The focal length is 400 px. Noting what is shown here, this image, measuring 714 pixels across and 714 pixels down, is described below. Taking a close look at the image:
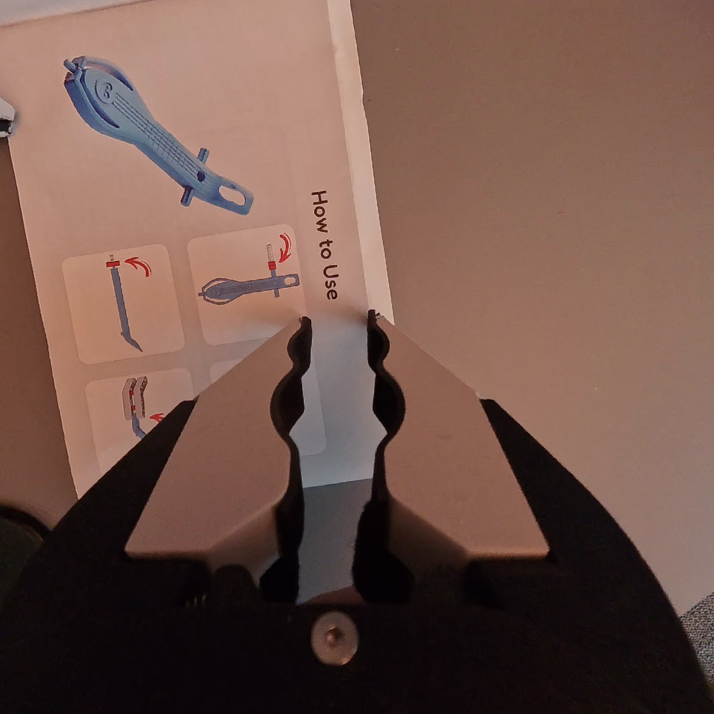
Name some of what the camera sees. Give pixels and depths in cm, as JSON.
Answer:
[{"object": "booklet", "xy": [223, 113], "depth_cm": 15.0}]

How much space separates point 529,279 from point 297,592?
0.523 feet

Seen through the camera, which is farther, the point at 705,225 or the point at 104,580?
the point at 705,225

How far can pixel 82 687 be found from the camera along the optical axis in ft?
0.142

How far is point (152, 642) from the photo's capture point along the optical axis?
0.047 metres

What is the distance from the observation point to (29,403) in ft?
0.516

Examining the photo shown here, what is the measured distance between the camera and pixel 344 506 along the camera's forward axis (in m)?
0.166

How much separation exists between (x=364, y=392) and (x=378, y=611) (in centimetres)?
11.1

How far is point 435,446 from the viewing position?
3.24 inches

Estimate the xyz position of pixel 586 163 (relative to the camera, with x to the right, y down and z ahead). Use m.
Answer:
(0.087, -0.073, 0.158)

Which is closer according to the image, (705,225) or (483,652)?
(483,652)

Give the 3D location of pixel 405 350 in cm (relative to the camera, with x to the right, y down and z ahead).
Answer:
(1.3, -0.2, 11.3)

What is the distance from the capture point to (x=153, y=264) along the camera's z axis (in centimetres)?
15.4

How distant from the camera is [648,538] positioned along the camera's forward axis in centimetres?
17.2

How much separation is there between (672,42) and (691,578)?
0.211 m

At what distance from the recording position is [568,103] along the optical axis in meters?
0.156
